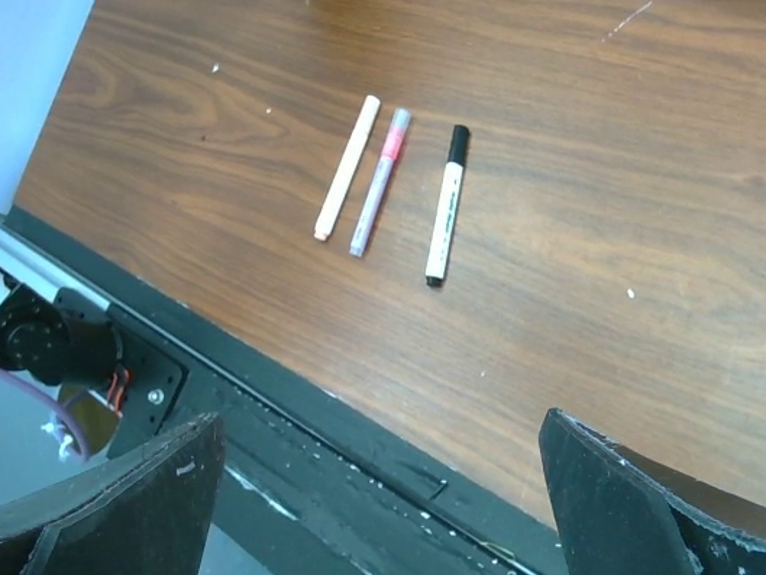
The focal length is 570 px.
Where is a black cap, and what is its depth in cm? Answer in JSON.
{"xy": [462, 133], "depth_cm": 42.6}
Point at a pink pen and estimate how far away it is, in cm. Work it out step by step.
Location: (400, 119)
Edge pixels: (353, 255), (405, 109)
Apparent span = √((405 - 353)² + (255 - 109)²) = 155 px
Actual span ≈ 12.1 cm
Distance from the camera = focal length · actual span / apparent span = 570 · 12.1 / 155 = 44.5 cm
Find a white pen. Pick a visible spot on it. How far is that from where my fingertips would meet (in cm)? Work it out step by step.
Where the fingertips would meet: pixel (379, 425), depth ≈ 14.9 cm
White pen: pixel (436, 268), depth ≈ 42.2 cm
Forward = object depth - fingertip depth = 42.2 - 14.9 = 27.3 cm
Right of the fingertips ≈ 3.9 cm
Down from the fingertips ≈ -8.3 cm
Distance = √(forward² + right² + down²) = √(27.3² + 3.9² + (-8.3)²) = 28.8 cm
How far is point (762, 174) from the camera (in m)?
0.347
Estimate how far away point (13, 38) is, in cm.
62.2
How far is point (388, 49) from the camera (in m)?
0.468
